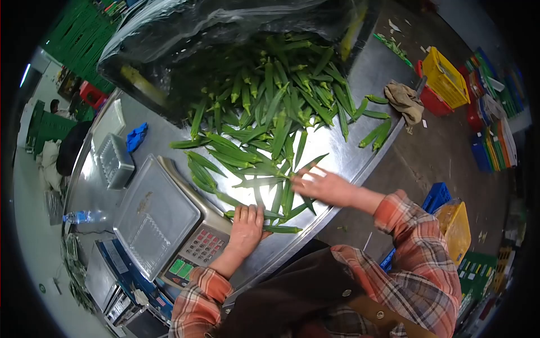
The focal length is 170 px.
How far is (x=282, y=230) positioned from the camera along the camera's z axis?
0.454m

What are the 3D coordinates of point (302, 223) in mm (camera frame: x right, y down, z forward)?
(82, 149, 462)

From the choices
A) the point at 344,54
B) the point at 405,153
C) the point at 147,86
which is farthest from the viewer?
the point at 405,153

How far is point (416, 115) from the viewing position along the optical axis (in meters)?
0.424

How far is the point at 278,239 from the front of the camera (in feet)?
1.514

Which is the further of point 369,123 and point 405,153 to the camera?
point 405,153

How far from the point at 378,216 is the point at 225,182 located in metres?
0.413

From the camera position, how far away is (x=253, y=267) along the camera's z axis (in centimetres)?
45.6

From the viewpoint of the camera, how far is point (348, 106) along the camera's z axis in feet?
1.574

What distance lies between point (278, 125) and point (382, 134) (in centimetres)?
34.7

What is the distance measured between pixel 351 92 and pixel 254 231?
0.513 meters

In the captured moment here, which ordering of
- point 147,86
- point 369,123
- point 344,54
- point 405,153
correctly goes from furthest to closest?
point 405,153
point 369,123
point 344,54
point 147,86

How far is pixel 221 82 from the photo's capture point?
0.450 m

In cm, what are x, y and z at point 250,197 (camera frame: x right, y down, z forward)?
(-6.5, 8.0, 48.1)

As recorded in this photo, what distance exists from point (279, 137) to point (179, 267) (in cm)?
49.3

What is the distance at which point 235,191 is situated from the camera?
48.1 cm

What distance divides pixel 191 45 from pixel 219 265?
0.697 meters

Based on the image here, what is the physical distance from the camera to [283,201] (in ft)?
1.512

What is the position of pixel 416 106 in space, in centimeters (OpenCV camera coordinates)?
(49.9, -21.9, 41.9)

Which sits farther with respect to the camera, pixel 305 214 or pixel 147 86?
pixel 305 214

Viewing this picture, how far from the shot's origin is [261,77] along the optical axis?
1.491ft

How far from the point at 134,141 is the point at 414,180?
6.465 feet

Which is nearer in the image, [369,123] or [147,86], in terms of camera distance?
[147,86]
